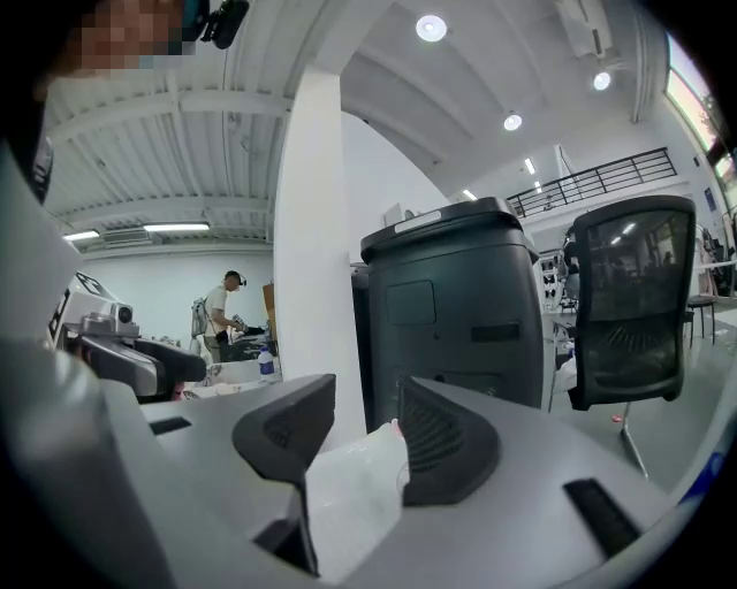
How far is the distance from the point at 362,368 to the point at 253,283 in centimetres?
363.7

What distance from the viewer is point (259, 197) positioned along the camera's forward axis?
2.23 m

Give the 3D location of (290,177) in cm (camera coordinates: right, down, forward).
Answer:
(-26.4, -38.3, 49.5)

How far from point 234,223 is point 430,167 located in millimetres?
5860

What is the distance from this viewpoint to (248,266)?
3.28 meters

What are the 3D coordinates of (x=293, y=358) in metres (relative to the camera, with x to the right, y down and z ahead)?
(-0.214, 0.188, 0.449)

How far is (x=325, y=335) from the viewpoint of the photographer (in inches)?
20.11

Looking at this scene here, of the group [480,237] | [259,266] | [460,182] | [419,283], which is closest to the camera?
[480,237]

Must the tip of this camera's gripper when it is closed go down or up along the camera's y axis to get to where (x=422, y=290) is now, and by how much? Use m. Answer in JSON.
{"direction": "up", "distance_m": 0.056}

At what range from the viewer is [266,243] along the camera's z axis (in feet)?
11.56

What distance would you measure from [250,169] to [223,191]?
0.65 metres

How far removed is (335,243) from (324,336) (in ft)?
1.00

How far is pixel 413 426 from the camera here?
8.8 centimetres

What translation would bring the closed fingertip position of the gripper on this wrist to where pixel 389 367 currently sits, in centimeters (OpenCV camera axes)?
(7.2, 19.1, 42.3)

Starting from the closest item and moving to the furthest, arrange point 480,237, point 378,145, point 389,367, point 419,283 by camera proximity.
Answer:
point 480,237 < point 419,283 < point 389,367 < point 378,145

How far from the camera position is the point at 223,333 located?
1.55m

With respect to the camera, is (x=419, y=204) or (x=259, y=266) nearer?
(x=419, y=204)

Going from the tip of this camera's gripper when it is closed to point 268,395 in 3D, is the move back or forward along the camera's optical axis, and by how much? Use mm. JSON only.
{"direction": "back", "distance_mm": 39}

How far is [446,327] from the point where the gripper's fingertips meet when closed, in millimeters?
381

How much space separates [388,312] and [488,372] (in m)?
0.32

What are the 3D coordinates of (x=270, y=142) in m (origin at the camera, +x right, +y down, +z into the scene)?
(-1.059, -1.597, 1.362)

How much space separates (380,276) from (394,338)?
0.20 m

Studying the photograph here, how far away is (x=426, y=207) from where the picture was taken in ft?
7.61

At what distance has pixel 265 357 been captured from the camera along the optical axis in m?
0.74

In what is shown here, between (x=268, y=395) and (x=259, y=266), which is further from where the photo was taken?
(x=259, y=266)

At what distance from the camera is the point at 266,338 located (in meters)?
1.71

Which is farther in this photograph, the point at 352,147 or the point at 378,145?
the point at 378,145
